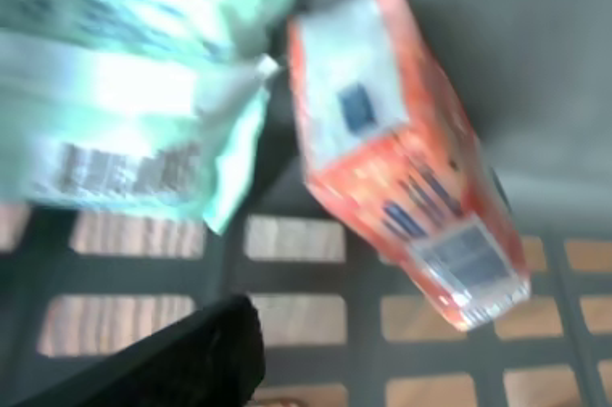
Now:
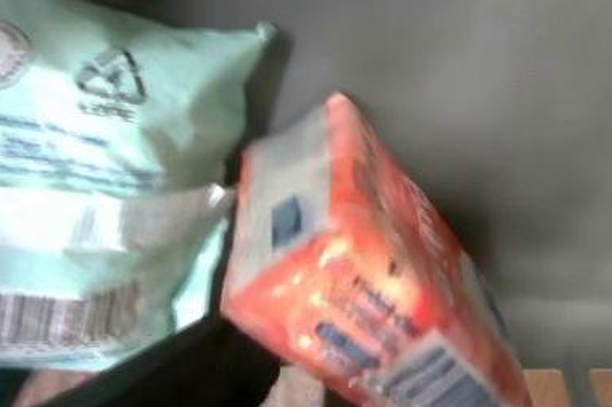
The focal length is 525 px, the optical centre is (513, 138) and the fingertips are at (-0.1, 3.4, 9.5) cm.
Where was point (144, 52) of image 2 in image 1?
out of view
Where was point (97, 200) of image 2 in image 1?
[170, 67]
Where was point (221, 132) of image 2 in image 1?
[276, 7]
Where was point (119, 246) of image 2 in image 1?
[189, 112]
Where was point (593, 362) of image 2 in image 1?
[567, 234]
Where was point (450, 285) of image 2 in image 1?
[478, 167]
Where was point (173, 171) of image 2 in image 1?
[237, 44]
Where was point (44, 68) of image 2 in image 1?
out of view
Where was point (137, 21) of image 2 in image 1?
out of view
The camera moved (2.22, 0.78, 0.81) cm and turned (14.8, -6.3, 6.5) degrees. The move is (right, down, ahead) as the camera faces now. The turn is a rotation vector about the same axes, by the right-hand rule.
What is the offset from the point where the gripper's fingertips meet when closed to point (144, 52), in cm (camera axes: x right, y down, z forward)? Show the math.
Same point in image 1: out of view, so can't triangulate
Depth by eye ≈ 9.0 cm
Right of the camera = (x - centre x) × depth / focal length = (144 - 513) × 9.0 / 525 = -6.3 cm
Down from the camera = (y - centre y) × depth / focal length = (52 - 138) × 9.0 / 525 = -1.5 cm
From the fingertips = (right, down, depth) - fingertips = (-6.3, -1.5, 9.0) - (-0.1, 3.4, 9.5) = (-6.2, -4.9, -0.5) cm
Is that point where the fingertips would close? no
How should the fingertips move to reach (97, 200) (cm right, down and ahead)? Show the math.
Same point in image 1: (170, 67)
Lens distortion: small
With the camera's turn undone = (170, 67) rotated by (-14.8, 6.3, -6.5) degrees = (247, 238)
Shift in x = 247 - 97 = 150 px
Pixels from centre = 247 - 513 = -266 px
Depth = (focal length × move right - pixels from centre × move ahead) / shift = (525 × 2.22 - (-266) × 0.81) / 150 = (1165.5 - (-215.46)) / 150 = 1380.96 / 150 = 9.2 cm
Right of the camera = (x - centre x) × depth / focal length = (97 - 513) × 9.2 / 525 = -7.3 cm
Down from the camera = (y - centre y) × depth / focal length = (200 - 138) × 9.2 / 525 = 1.1 cm
From the fingertips = (right, down, depth) - fingertips = (-7.3, 1.1, 9.2) - (-0.1, 3.4, 9.5) = (-7.2, -2.3, -0.3) cm
Is that point where the fingertips would close? no
